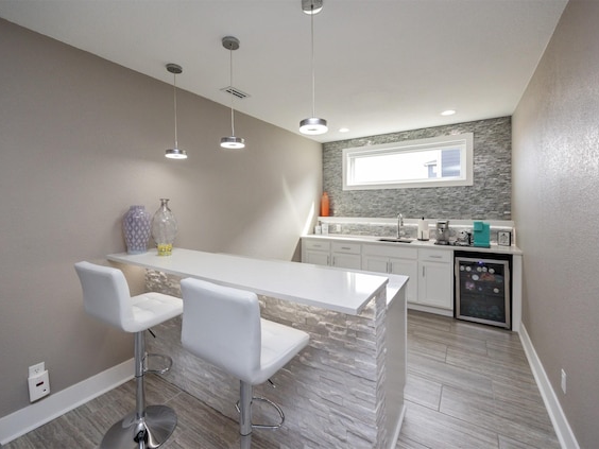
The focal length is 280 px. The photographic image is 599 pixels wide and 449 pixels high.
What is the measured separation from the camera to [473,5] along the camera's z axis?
1.61 metres

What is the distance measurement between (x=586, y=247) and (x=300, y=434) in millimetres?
1740

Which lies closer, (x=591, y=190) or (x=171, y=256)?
(x=591, y=190)

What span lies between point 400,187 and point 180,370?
3.71m

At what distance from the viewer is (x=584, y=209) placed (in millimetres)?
1389

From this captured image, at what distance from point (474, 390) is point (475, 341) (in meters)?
0.90

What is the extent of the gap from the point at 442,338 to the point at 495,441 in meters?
1.33

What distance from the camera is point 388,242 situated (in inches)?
150

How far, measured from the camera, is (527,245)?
267 cm

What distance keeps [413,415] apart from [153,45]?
10.2 ft

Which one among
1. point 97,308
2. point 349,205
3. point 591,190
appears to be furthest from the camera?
point 349,205

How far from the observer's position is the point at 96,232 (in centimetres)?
216

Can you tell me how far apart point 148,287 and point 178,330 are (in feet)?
1.87

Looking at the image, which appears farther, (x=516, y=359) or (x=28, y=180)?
(x=516, y=359)

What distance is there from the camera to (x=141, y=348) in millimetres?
1745

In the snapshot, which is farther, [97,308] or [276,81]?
[276,81]

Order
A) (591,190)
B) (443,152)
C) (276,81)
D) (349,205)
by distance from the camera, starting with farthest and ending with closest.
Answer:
(349,205), (443,152), (276,81), (591,190)

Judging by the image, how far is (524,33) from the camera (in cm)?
186

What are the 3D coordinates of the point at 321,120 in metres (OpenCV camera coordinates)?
(0.13, -0.61, 1.68)

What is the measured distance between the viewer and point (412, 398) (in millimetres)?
2060

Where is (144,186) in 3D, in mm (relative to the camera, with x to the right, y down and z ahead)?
(-1343, -332, 2469)

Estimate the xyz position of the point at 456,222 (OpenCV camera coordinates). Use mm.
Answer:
(2156, -29, 3912)

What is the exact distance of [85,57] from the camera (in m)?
2.08
